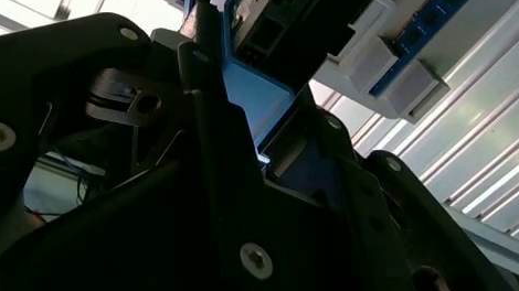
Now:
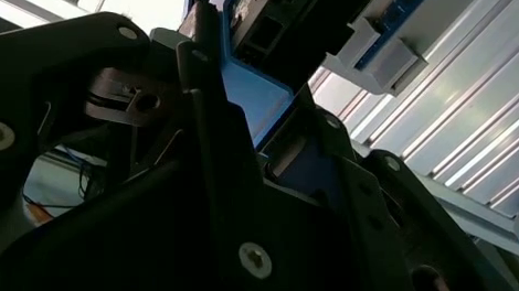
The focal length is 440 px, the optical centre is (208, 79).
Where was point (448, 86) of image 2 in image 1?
[471, 107]
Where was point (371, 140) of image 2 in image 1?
hidden
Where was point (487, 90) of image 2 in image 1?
[511, 114]
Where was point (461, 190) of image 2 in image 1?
[479, 217]
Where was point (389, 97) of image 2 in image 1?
[404, 122]
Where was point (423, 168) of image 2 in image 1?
[440, 194]
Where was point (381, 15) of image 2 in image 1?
[398, 35]
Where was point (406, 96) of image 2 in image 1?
[424, 119]
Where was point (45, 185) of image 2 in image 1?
[43, 193]
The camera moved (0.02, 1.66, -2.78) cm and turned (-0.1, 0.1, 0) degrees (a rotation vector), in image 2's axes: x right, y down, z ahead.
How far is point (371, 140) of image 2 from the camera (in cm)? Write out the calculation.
Same point in image 1: hidden, so can't triangulate
Estimated depth ≈ 39.0 cm
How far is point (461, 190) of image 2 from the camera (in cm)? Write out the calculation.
Same point in image 1: (479, 217)
Lens distortion: small
Without the rotation = (479, 217) rotated by (0.1, -0.1, 0) degrees = (478, 216)
Shift in y = 216 - 190 = 26 px
Pixels from centre = 216 - 79 = 137 px
Depth = (focal length * move down - pixels from centre * move ahead) / shift = (440 * 1.66 - 137 * (-2.78)) / 26 = (730.4 - (-380.86)) / 26 = 1111.26 / 26 = 42.7 cm
